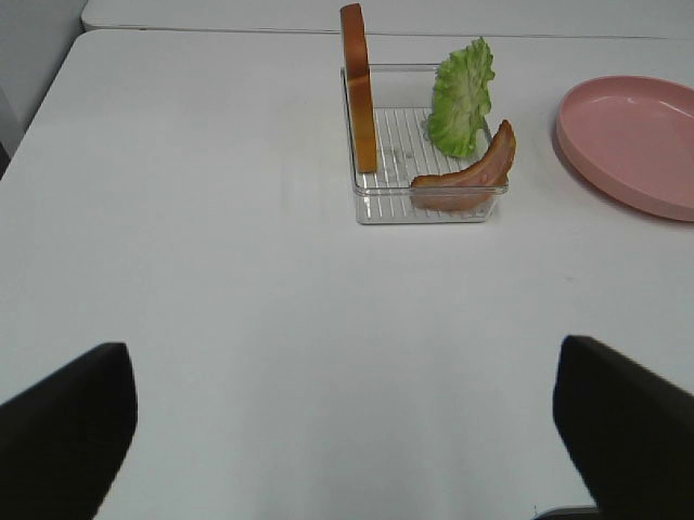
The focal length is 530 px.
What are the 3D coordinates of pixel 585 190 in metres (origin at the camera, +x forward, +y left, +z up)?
(0.528, -0.236, 0.045)

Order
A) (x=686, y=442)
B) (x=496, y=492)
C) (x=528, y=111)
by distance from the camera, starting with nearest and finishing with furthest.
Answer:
(x=686, y=442)
(x=496, y=492)
(x=528, y=111)

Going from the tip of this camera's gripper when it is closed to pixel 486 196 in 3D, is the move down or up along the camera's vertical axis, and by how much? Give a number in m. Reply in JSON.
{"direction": "up", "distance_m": 0.066}

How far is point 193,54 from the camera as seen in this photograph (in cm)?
65.2

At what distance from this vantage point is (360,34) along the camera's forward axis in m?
0.464

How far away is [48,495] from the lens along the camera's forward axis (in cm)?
8.8

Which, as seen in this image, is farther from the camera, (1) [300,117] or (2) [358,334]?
(1) [300,117]

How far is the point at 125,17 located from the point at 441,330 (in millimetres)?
581

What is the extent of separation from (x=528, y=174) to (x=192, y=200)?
0.329 meters

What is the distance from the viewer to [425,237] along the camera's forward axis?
478 millimetres

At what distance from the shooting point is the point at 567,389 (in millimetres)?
116

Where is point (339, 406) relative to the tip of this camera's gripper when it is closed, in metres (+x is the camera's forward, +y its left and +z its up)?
(0.248, 0.003, -0.085)

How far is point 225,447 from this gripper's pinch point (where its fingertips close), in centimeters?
26.1

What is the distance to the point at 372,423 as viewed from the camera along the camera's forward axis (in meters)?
0.362

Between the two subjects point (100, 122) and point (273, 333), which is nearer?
point (273, 333)

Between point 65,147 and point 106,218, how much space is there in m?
0.113

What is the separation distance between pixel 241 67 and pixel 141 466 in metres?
0.458

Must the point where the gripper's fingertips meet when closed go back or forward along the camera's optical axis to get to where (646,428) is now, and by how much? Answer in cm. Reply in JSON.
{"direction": "back", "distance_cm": 3.1}

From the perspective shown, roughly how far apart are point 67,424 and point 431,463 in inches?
11.64

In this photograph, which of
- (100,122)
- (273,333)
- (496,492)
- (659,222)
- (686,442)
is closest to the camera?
(686,442)

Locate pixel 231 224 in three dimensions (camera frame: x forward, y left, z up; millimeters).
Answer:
(476, 100, 10)

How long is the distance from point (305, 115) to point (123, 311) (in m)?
0.287

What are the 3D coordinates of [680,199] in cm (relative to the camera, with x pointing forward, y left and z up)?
(51.6, -32.1, 3.5)

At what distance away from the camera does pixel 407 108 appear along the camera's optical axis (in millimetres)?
602

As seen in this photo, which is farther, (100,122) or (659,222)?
(100,122)

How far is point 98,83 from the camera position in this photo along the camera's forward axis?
60.4 centimetres

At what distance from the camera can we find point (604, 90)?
0.607 m
